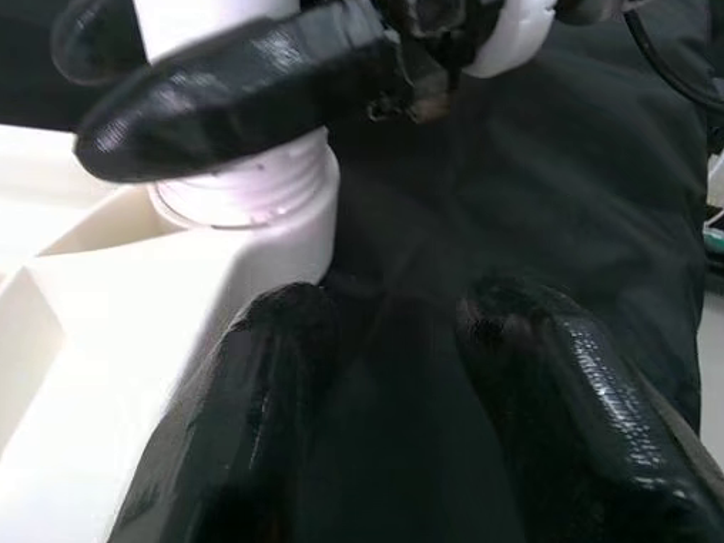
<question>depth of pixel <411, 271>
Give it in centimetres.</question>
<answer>It's roughly 18.5 cm from the lens.</answer>
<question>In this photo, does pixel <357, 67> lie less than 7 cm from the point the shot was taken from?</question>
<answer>No.</answer>
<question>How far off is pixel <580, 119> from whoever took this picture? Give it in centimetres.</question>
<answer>Maybe 23.8 cm.</answer>
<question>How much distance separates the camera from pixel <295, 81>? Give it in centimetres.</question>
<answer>Looks like 11.1 cm.</answer>
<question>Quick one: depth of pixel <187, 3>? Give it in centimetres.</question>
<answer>Roughly 11.4 cm.</answer>
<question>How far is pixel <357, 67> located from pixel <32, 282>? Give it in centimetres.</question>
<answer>roughly 9.2 cm</answer>
